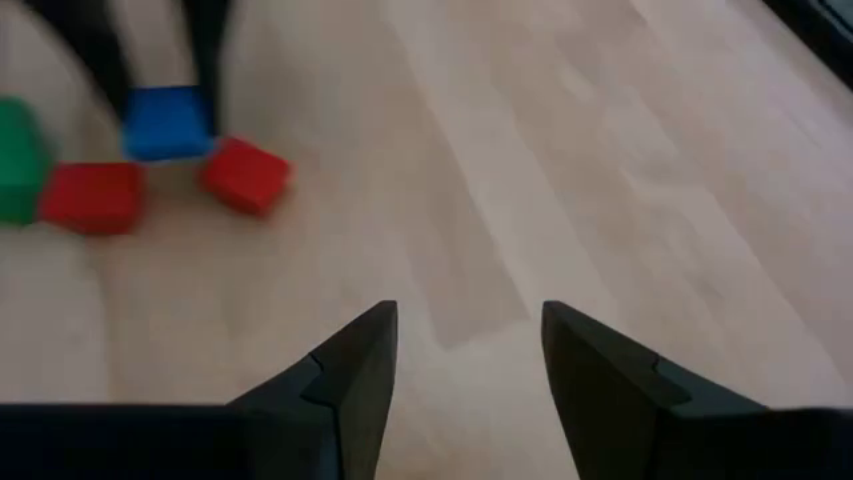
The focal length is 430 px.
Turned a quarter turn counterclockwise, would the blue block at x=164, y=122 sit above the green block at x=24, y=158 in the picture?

yes

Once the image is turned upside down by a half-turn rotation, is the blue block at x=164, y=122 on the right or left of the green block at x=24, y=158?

left

